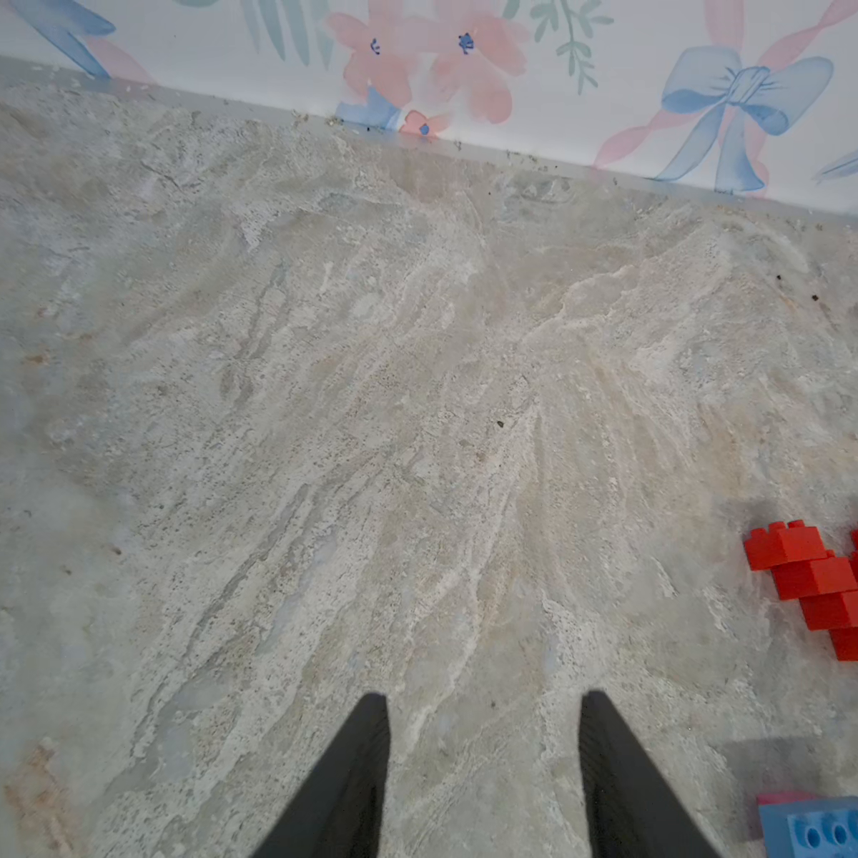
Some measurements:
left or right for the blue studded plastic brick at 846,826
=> Right.
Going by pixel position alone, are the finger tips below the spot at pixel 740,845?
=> No.
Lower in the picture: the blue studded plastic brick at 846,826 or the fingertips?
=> The blue studded plastic brick at 846,826.
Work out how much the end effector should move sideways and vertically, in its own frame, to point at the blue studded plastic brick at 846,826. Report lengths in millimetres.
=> 174mm to the right and 173mm down.
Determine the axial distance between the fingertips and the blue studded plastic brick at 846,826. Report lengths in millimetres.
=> Approx. 64mm.
